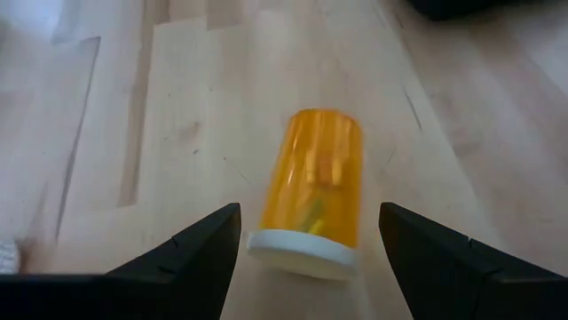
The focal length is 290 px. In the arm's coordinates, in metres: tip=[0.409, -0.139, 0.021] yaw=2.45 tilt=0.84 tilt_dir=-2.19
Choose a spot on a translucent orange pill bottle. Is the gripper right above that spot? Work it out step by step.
Translucent orange pill bottle: at (312, 187)
Spot straight below the gripper: (312, 212)
Offset right in the picture ≈ 0.001 m
Offset up in the picture ≈ 0.007 m
Picture right, in the arm's axes = (cos(yaw), sin(yaw)) = (cos(2.45), sin(2.45)) = (-0.770, 0.638)
Picture up, in the arm's axes = (-sin(yaw), cos(yaw)) = (-0.638, -0.770)
Move = offset right · picture right + offset up · picture up = 0.001 · (-0.770, 0.638) + 0.007 · (-0.638, -0.770) = (-0.005, -0.005) m
Target = tip + move = (0.409, -0.139) + (-0.005, -0.005) = (0.404, -0.144) m
Distance to move = √((-0.005)² + (-0.005)²) = 0.007 m
Lined up (within 0.02 m)? 0.007 < 0.02, so yes
